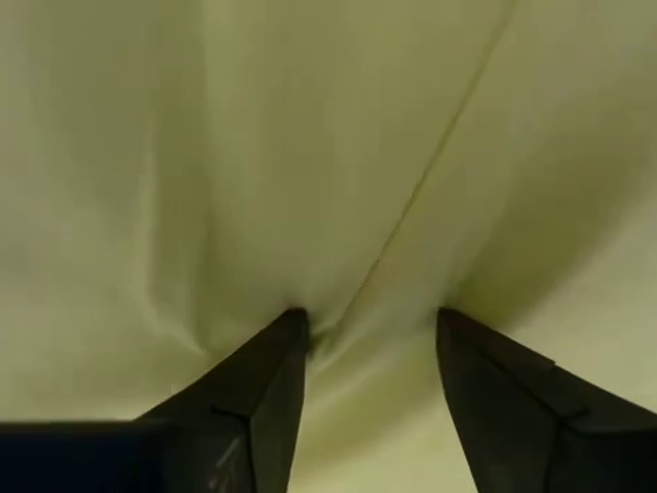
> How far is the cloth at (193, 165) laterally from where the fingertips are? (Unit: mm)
36mm left
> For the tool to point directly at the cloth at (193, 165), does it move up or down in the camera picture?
Up
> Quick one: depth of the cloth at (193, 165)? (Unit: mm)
Roughly 80mm
